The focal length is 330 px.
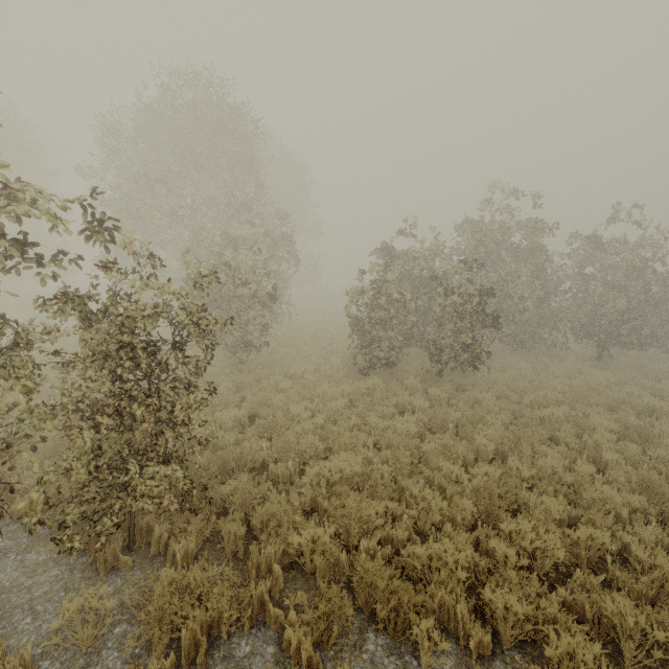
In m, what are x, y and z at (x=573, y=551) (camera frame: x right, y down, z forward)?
(3.49, 3.17, 4.89)

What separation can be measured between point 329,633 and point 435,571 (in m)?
1.61

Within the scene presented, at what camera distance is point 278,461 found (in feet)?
22.7

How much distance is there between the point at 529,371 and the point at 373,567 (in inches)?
470

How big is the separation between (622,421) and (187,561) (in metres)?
11.0

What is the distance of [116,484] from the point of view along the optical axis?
173 inches

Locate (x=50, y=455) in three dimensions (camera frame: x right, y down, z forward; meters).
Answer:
(-5.13, 2.18, 6.05)

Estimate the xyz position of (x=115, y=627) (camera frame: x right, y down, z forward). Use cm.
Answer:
(-230, 308, 352)

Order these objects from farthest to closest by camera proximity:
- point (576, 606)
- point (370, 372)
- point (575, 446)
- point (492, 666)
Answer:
point (370, 372)
point (575, 446)
point (576, 606)
point (492, 666)

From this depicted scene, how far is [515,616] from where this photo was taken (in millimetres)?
3754

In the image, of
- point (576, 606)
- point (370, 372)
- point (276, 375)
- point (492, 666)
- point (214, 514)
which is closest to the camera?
point (492, 666)

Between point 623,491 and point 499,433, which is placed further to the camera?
point 499,433

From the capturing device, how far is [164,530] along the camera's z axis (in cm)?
461

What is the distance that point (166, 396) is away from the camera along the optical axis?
4.55 metres

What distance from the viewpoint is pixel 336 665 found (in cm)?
330

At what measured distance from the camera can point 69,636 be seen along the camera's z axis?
3.21m

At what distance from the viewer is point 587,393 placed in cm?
1143

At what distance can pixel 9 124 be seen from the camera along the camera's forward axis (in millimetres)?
21484

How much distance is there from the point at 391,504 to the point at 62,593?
4.34 meters

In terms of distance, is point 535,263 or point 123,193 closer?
point 123,193

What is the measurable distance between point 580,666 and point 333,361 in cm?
1062

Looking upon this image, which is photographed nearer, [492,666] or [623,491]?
[492,666]

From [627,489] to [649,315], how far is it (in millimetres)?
14384
